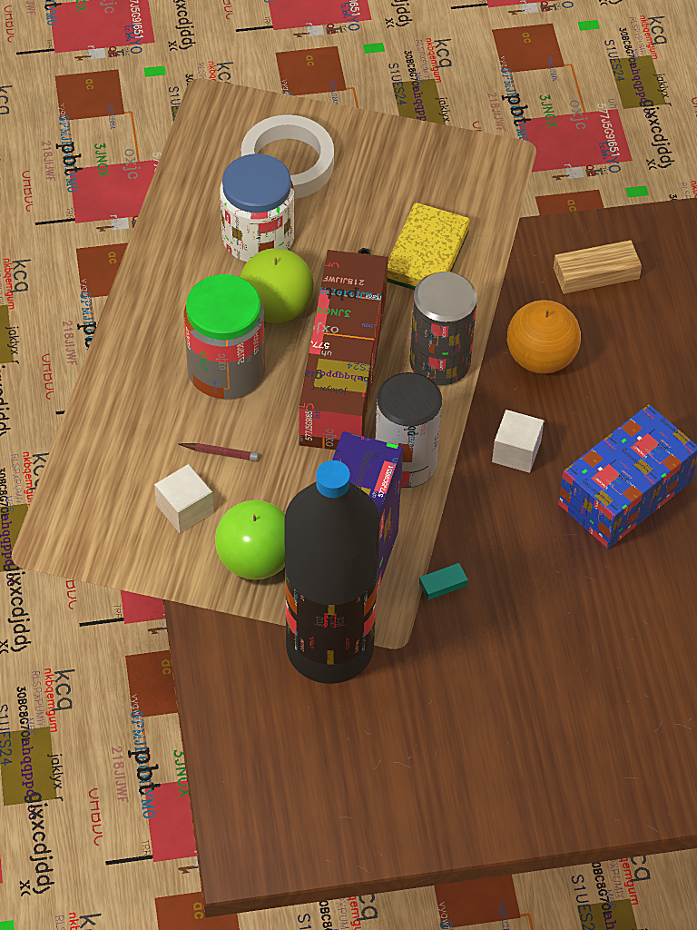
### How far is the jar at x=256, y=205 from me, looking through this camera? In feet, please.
8.4 ft

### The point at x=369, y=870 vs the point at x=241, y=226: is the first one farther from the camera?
No

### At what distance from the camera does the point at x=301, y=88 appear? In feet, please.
12.2 ft

